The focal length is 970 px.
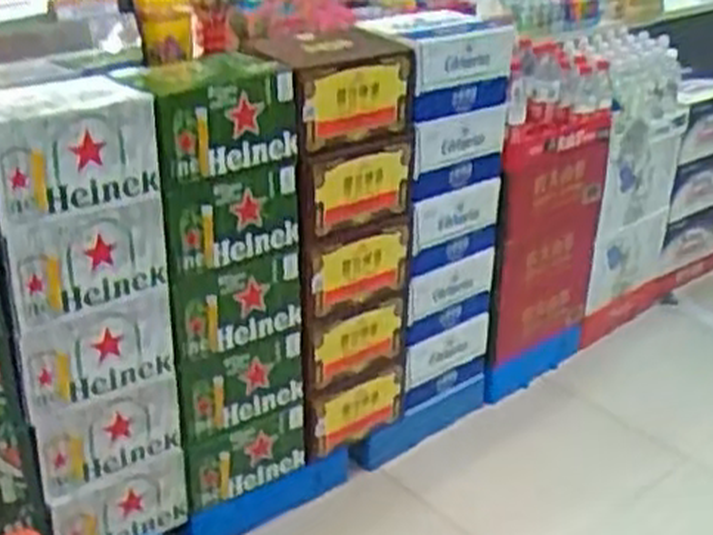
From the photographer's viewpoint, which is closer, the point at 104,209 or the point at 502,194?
the point at 104,209

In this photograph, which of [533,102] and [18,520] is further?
[533,102]

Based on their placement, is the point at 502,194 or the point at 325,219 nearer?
the point at 325,219

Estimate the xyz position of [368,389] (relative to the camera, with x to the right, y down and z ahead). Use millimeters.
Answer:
(28, 283, 2249)

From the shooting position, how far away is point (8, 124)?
1.522m

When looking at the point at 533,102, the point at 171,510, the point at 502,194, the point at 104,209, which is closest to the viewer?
the point at 104,209

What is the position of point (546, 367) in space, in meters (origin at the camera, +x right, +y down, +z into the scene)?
(0.572, 0.299, 2.898)

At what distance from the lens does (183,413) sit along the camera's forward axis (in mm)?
1972

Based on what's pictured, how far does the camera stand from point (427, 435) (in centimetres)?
252.4

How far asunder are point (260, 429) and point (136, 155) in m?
0.680

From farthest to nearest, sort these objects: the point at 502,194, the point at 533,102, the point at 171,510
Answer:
the point at 533,102 > the point at 502,194 > the point at 171,510

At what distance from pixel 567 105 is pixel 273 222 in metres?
1.005

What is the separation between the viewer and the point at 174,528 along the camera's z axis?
2036 mm

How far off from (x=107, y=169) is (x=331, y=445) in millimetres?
908

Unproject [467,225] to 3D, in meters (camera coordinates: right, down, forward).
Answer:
(0.270, -0.102, 2.354)

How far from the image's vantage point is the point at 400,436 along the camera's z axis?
244.5 cm

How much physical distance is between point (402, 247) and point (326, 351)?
285mm

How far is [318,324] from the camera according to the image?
80.60 inches

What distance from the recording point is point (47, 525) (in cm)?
177.4

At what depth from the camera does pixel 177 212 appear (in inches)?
70.39

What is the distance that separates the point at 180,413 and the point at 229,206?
44.1 centimetres

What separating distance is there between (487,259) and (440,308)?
0.182 meters

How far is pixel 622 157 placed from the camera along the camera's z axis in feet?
9.114
